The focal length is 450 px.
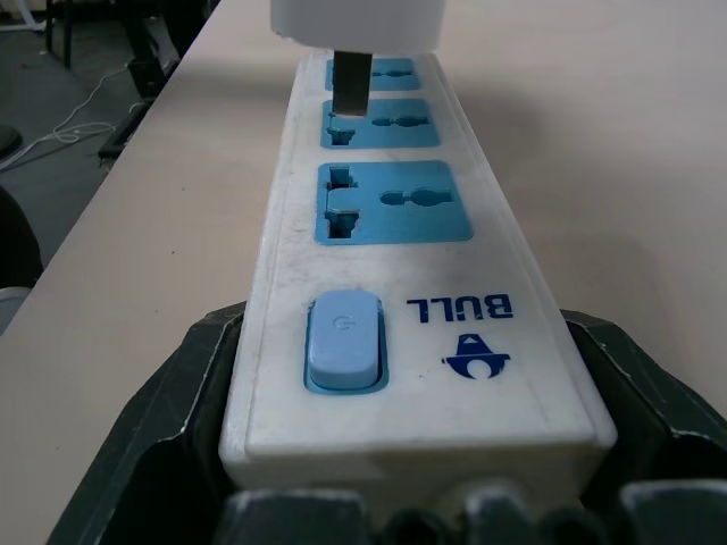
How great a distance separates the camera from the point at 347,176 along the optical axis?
10.8 cm

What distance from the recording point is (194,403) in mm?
60

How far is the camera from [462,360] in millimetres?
67

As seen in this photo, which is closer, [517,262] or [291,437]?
[291,437]

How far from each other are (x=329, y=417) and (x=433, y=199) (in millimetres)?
55

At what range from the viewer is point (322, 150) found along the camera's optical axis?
0.113 metres

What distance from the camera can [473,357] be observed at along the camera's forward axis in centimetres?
6.7

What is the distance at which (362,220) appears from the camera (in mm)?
91

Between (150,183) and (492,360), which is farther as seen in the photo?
(150,183)

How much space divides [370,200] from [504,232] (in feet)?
0.093

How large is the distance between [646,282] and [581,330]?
0.081 metres

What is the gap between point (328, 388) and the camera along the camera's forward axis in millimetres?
65

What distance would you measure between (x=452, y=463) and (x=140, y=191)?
0.164 meters

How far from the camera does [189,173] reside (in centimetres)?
18.7

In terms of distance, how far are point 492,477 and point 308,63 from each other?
0.147 metres

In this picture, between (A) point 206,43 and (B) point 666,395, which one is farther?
(A) point 206,43

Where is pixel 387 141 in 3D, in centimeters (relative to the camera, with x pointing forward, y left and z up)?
(11.5, -0.8, 3.4)

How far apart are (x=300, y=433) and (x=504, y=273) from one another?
0.044m

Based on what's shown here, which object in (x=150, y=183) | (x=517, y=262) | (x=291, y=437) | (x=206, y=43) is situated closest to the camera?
(x=291, y=437)

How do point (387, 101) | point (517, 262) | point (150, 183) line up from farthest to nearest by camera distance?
point (150, 183) → point (387, 101) → point (517, 262)

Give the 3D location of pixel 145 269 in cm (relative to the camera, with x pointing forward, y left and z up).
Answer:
(14.4, 6.8, 0.1)

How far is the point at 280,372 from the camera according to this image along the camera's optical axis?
0.218 ft

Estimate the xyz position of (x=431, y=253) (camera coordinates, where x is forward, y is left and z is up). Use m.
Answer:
(0.083, -0.013, 0.003)
